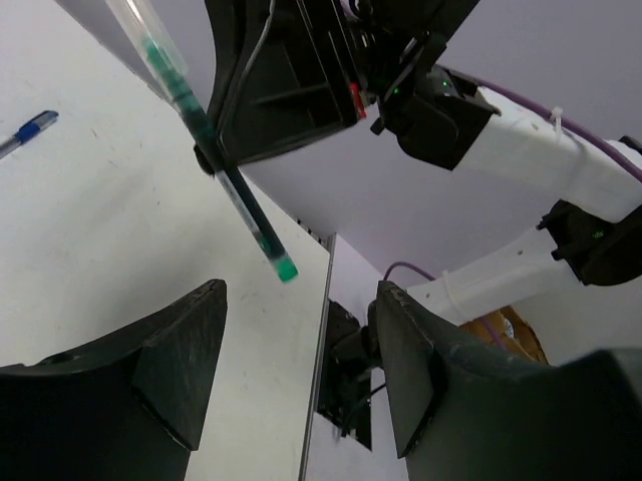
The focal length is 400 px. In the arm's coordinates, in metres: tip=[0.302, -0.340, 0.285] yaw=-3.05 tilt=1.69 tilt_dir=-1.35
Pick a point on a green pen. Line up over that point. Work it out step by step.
Green pen: at (136, 17)
Where the gripper would land: (30, 471)
Error right in the image ≈ -0.100 m, after correcting for the viewing angle (in raw pixels, the point is right of the landing spot)
Error up in the image ≈ 0.066 m
Image right, in the arm's axes = (cos(yaw), sin(yaw)) = (cos(-3.05), sin(-3.05)) = (-0.996, -0.091)
Image up, in the arm's axes = (-sin(yaw), cos(yaw)) = (0.091, -0.996)
Move = error right × image right + error up × image up = -0.100 × (-0.996, -0.091) + 0.066 × (0.091, -0.996) = (0.106, -0.057) m
Goal = tip + move = (0.302, -0.340) + (0.106, -0.057) = (0.408, -0.397) m
Length of the move = √(0.106² + (-0.057)²) = 0.120 m
Lined up before the move (within 0.02 m)? 0.120 ≥ 0.02, so no
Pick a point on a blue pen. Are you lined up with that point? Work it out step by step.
Blue pen: at (47, 117)
Where the gripper would land: (30, 471)
Error right in the image ≈ -0.157 m, after correcting for the viewing angle (in raw pixels, the point is right of the landing spot)
Error up in the image ≈ 0.308 m
Image right, in the arm's axes = (cos(yaw), sin(yaw)) = (cos(-3.05), sin(-3.05)) = (-0.996, -0.091)
Image up, in the arm's axes = (-sin(yaw), cos(yaw)) = (0.091, -0.996)
Move = error right × image right + error up × image up = -0.157 × (-0.996, -0.091) + 0.308 × (0.091, -0.996) = (0.184, -0.292) m
Goal = tip + move = (0.302, -0.340) + (0.184, -0.292) = (0.486, -0.632) m
Length of the move = √(0.184² + (-0.292)²) = 0.345 m
Lined up (within 0.02 m)? 0.345 ≥ 0.02, so no
